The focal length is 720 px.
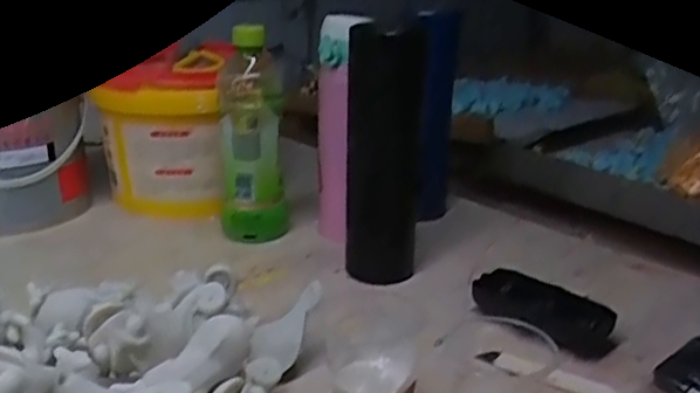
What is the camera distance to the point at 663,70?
2.531 feet

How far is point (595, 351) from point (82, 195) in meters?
0.572

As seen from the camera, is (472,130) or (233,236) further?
(472,130)

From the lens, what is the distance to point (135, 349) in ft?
1.292

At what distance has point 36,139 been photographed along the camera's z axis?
0.744m

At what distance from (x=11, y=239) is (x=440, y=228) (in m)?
0.454

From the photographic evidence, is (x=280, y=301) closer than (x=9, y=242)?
Yes

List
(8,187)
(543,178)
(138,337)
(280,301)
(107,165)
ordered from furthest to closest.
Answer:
(543,178), (107,165), (8,187), (280,301), (138,337)

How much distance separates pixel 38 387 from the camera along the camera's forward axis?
33.9 cm

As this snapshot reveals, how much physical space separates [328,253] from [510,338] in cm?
21.3

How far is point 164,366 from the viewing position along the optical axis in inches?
16.05

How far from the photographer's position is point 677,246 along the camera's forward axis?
80.8 cm

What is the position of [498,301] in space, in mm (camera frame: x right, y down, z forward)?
(122, 86, 588)

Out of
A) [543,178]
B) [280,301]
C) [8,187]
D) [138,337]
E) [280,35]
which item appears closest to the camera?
[138,337]

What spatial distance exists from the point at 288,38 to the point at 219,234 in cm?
84.9

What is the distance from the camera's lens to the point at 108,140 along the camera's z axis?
2.580 feet

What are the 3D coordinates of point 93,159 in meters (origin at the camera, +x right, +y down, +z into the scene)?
(-0.300, -0.043, 0.835)

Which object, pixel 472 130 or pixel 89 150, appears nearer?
pixel 89 150

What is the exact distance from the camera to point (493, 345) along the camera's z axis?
55.5cm

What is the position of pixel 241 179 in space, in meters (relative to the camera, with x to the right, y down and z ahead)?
(-0.110, -0.017, 0.726)

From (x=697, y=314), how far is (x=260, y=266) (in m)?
0.411

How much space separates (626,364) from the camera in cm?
54.2

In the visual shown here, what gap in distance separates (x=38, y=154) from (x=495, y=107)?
2.406ft
